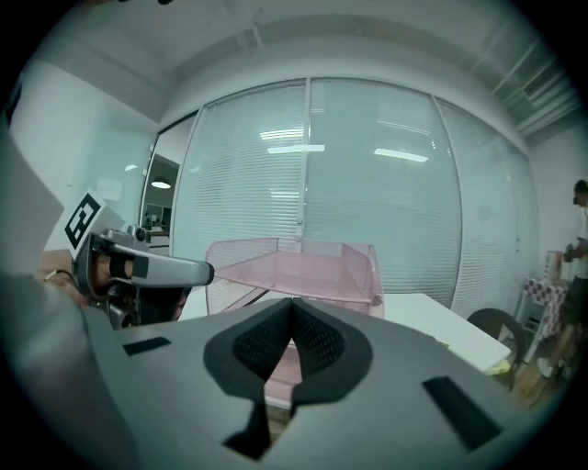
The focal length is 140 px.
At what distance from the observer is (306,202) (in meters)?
0.772

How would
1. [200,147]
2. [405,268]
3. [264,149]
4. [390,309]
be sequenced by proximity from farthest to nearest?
[200,147] → [264,149] → [405,268] → [390,309]

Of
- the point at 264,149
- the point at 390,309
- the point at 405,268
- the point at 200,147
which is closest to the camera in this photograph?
the point at 390,309

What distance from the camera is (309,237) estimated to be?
761mm

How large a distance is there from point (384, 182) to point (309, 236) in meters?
0.536

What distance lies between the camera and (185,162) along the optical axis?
38.82 inches

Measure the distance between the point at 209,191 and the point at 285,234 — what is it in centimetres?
66.2

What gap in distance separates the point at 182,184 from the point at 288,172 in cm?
95.4

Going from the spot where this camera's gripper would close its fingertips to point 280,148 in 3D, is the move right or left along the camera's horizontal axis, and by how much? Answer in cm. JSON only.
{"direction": "left", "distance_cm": 8.2}

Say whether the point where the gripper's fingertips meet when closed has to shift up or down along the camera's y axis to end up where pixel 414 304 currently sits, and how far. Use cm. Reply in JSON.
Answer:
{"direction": "down", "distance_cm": 29.3}

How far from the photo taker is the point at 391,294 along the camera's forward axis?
2.019 feet

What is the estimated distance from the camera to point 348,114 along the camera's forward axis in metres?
0.730

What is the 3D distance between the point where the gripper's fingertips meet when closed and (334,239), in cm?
66.7

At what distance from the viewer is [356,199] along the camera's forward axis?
0.715 m

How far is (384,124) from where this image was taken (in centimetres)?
67.9

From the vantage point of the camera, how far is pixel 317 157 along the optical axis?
2.514ft

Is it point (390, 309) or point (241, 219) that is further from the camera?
point (241, 219)

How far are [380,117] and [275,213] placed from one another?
3.170 feet

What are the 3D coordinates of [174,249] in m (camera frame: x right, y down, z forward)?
(-1.032, 0.148, 0.966)

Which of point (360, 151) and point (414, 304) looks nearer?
point (414, 304)

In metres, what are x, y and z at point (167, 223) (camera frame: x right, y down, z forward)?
(-4.521, -0.305, 3.924)

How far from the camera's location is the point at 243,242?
10.65 inches

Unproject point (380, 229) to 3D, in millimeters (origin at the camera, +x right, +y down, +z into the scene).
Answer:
(471, -16, 685)

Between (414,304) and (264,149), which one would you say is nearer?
(414,304)

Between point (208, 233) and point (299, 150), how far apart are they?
83.5 centimetres

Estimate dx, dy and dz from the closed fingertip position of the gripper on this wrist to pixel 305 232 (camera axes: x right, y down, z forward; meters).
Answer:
(0.069, -0.049, 0.661)

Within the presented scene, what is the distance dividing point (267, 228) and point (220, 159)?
0.669 m
